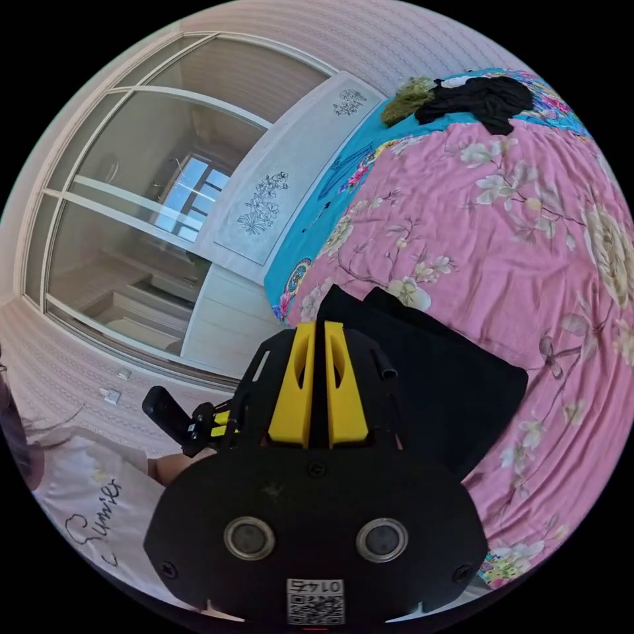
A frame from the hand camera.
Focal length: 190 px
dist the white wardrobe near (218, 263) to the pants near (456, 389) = 1309 mm
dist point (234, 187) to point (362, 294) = 1127 mm
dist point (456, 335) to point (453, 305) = 51 mm
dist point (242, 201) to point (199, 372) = 1442 mm
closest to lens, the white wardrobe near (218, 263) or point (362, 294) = Point (362, 294)
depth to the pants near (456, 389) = 198 mm
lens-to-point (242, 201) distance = 959 mm
